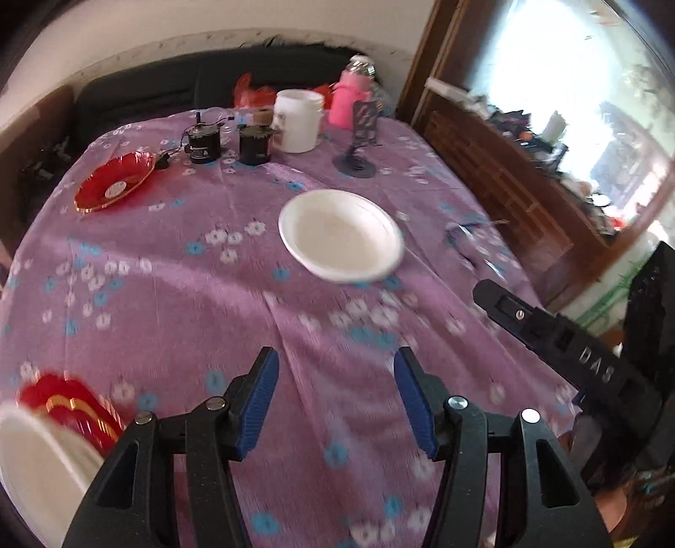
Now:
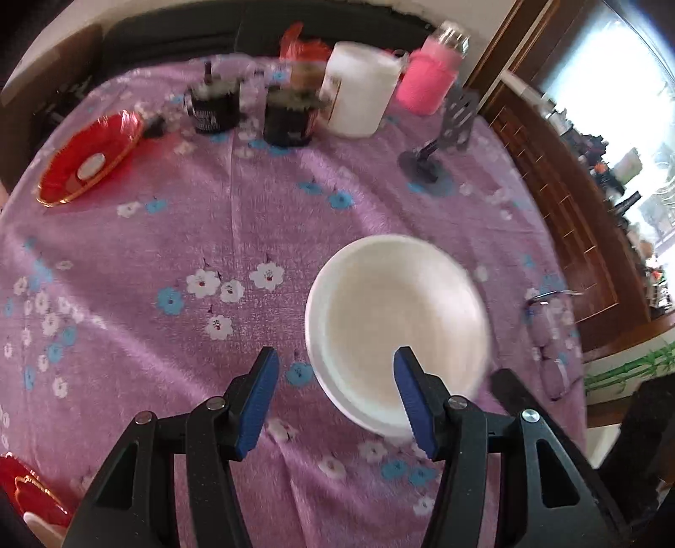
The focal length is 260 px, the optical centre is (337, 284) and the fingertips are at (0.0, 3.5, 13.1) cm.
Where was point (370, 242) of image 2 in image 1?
[310, 194]
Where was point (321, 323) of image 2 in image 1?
[289, 237]
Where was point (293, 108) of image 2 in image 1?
[258, 137]
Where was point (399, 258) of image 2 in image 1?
[331, 201]
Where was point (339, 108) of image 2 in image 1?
[286, 135]
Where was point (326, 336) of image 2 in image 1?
[294, 243]
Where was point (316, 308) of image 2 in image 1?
[285, 230]
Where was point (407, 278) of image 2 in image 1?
[339, 211]
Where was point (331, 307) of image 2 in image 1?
[294, 229]
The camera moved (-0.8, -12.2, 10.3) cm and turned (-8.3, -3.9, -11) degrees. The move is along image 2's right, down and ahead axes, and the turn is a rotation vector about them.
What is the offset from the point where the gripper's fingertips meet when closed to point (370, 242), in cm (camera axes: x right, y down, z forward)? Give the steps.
In image 1: (310, 194)
Lens distortion: too large to triangulate
Depth ≈ 17.1 cm
Right of the camera = (x - centre x) * depth / focal length = (370 - 337) * 17.1 / 260 = 2.2 cm
Down from the camera = (y - centre y) * depth / focal length = (242 - 284) * 17.1 / 260 = -2.8 cm
From the fingertips = (right, down, depth) - fingertips = (2.2, -2.8, 17.1) - (0.0, 3.5, 13.1) = (2.2, -6.3, 4.0) cm
Between the fingers? no
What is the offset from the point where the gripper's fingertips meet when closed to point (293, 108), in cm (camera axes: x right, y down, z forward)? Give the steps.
In image 1: (258, 137)
Lens distortion: too large to triangulate
Depth ≈ 21.5 cm
Right of the camera ≈ -4.3 cm
Down from the camera ≈ -17.7 cm
From the fingertips = (right, down, depth) - fingertips = (-4.3, -17.7, 21.5) - (0.0, 3.5, 13.1) = (-4.3, -21.2, 8.4) cm
Between the fingers? no
